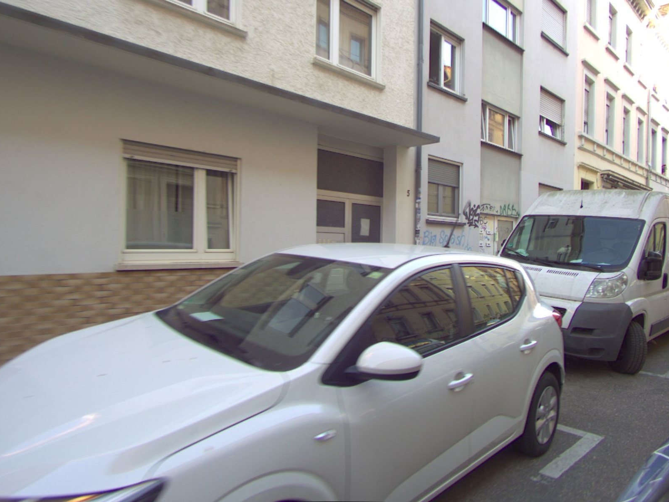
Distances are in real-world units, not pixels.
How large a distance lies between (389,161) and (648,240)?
14.0 ft

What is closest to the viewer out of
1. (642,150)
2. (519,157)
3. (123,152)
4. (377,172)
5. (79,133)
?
(79,133)

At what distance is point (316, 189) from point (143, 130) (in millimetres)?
2670

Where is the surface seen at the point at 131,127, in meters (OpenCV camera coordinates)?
(-2.34, -1.37, 4.75)

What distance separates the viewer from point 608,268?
215 inches

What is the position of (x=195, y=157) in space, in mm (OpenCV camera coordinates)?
(-1772, -1143, 5269)

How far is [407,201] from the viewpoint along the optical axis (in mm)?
7943

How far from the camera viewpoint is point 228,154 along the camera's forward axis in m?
5.52

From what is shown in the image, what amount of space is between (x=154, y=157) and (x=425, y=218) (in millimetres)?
5207

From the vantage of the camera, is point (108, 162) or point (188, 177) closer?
point (108, 162)

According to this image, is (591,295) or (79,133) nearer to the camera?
(79,133)

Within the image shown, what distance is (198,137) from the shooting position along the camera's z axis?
5.25 m

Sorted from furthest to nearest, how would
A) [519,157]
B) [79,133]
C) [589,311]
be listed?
[519,157], [589,311], [79,133]

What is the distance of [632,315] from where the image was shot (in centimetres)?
538

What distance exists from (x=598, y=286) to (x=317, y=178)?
164 inches

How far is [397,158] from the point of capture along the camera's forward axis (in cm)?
770

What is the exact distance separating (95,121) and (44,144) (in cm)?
56

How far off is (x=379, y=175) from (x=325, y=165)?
4.63ft

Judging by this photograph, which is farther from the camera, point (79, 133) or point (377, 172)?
point (377, 172)

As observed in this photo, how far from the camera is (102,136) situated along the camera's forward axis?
456 cm

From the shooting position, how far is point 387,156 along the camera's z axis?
25.8ft

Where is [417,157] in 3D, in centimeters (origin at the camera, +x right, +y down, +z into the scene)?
(162, -176, 809)

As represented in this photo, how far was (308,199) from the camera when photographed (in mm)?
6392
